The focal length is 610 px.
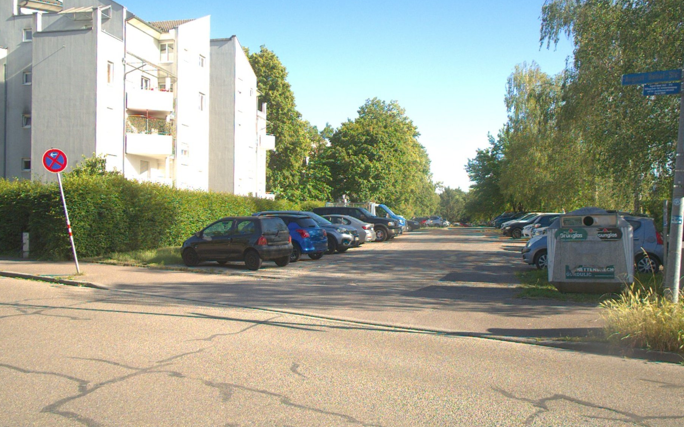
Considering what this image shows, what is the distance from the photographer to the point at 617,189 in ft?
63.9

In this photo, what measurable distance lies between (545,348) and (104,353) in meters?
5.43

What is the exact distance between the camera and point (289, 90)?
72.8m

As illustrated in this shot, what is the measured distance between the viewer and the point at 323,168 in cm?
7325

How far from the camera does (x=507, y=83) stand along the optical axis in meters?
53.4

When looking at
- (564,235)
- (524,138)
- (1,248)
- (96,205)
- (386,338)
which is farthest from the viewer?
(524,138)

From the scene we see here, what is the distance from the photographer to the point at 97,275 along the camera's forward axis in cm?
1600

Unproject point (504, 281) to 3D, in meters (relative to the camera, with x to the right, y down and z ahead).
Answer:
(3.71, 1.49, 13.87)

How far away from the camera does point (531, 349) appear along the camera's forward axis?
7717mm

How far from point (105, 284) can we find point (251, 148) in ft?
140

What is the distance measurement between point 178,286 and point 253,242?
3402 millimetres

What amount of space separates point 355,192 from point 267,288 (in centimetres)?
6335

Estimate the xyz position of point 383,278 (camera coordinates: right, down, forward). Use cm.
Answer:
(99, 149, 1475)

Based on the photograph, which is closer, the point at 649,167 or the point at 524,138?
the point at 649,167

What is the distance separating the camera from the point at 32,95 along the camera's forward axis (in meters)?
37.0

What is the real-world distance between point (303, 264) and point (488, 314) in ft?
29.6

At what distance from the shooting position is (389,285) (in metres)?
13.5

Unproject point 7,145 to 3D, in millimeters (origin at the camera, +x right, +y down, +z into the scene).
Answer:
(-22112, -4262, 40550)

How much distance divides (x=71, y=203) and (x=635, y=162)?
1770cm

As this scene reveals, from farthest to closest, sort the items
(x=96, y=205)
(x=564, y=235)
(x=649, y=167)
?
1. (x=96, y=205)
2. (x=649, y=167)
3. (x=564, y=235)

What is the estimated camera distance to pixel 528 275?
48.9 ft
